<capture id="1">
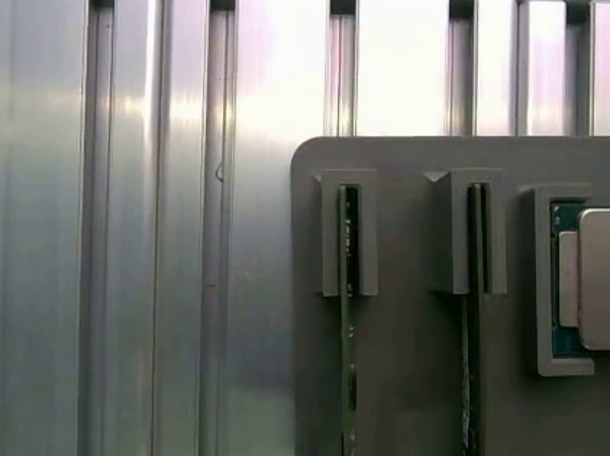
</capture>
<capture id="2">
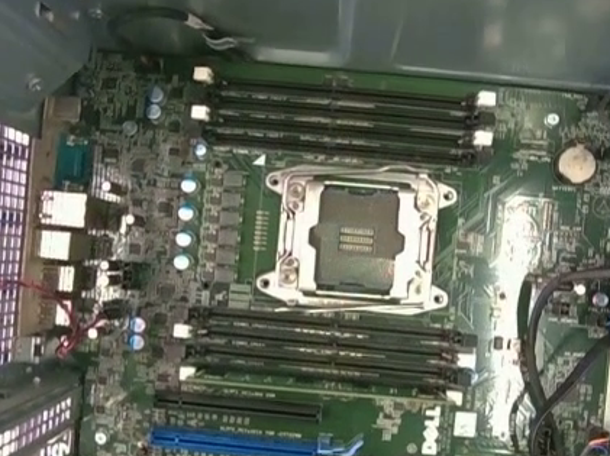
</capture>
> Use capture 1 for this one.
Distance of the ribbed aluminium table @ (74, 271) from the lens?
about 7.3 inches
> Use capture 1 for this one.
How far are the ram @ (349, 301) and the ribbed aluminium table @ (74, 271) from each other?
about 3.6 inches
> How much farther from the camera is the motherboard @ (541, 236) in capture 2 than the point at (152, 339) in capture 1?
4.8 inches
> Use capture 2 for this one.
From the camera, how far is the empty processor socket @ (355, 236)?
about 12.2 inches
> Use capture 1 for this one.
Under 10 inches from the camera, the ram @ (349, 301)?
yes
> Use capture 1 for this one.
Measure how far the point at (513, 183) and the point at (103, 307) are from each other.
about 5.5 inches
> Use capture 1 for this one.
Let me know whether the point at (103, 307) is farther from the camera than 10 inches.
no
